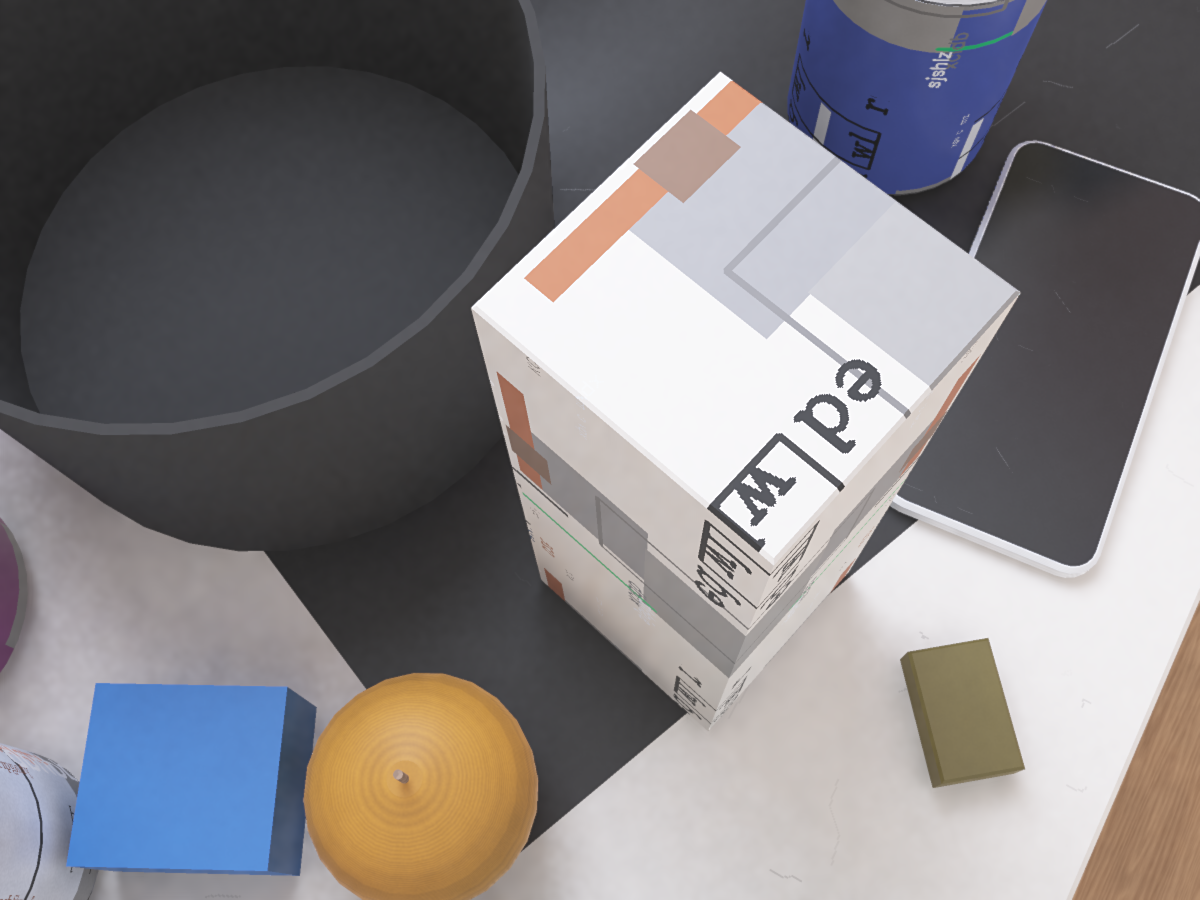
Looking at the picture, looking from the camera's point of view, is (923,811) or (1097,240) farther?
(1097,240)

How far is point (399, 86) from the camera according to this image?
1.582 feet

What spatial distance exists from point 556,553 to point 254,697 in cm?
9.8

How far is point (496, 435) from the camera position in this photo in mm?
430

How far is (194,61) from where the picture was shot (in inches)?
18.58

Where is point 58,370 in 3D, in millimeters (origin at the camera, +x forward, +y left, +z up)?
(444, 188, 28)

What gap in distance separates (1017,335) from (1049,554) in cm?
7.8

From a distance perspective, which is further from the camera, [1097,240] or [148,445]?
[1097,240]

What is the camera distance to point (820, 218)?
238 millimetres

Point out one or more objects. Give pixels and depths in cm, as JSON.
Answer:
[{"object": "block", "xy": [193, 780], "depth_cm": 36.2}, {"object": "phone", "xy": [1060, 359], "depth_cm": 43.2}]

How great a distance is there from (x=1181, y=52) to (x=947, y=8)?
17.0 centimetres

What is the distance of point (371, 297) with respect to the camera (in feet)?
1.481

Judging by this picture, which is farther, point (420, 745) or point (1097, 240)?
point (1097, 240)

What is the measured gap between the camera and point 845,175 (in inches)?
9.47

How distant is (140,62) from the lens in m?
0.460

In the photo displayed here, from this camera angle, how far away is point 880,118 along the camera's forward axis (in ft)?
1.381

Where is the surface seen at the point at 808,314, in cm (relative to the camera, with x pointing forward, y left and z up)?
(23.1, -3.8, 2.4)

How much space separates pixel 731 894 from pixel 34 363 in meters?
0.295
